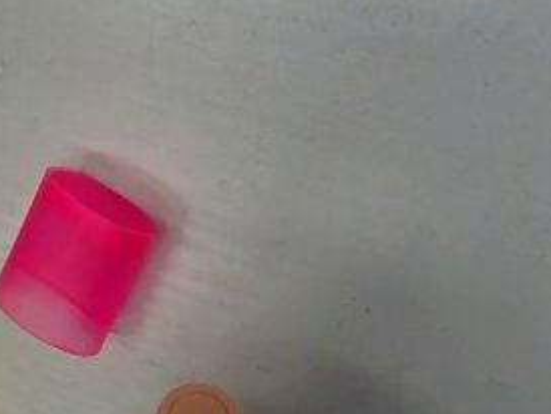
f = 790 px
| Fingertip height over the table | 19 millimeters. |
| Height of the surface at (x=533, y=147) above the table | 0 millimeters. |
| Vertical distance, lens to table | 145 millimeters. |
